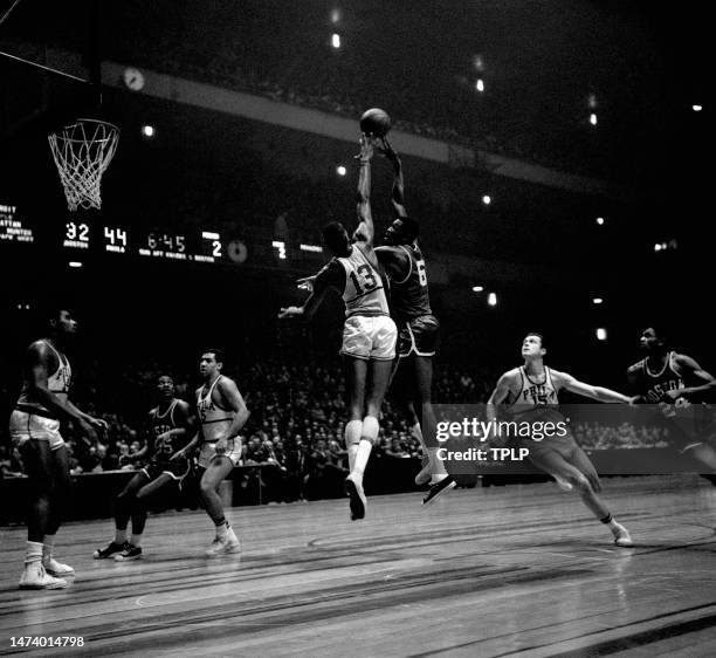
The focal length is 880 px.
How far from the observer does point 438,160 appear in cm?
2997

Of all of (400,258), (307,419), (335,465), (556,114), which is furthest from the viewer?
(556,114)

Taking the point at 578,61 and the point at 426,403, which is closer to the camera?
the point at 426,403

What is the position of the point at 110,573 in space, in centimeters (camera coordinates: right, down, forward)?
(-221, 218, 782)

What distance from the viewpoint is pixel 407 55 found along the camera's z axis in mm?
30094

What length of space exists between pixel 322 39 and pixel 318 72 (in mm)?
1135

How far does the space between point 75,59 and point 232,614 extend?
16.7 metres

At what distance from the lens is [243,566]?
788 centimetres

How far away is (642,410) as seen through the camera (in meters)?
27.3

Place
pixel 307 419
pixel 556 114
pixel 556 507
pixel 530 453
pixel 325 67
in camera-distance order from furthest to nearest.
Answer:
1. pixel 556 114
2. pixel 325 67
3. pixel 307 419
4. pixel 556 507
5. pixel 530 453

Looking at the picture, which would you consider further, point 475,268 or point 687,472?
point 475,268

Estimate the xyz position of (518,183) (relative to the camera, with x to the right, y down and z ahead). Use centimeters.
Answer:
(605, -548, 3291)

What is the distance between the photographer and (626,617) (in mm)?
4922

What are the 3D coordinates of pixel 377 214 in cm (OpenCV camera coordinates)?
(64, -381, 2923)

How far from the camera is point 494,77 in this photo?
3216cm

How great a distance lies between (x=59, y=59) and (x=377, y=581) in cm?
1546

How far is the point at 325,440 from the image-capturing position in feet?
61.4

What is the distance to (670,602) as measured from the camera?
17.6 feet

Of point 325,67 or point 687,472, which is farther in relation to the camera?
point 325,67

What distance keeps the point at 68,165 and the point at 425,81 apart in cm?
1786

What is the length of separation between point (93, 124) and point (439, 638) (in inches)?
554

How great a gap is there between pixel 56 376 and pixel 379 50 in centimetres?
2492

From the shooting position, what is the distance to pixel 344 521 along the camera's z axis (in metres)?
12.8
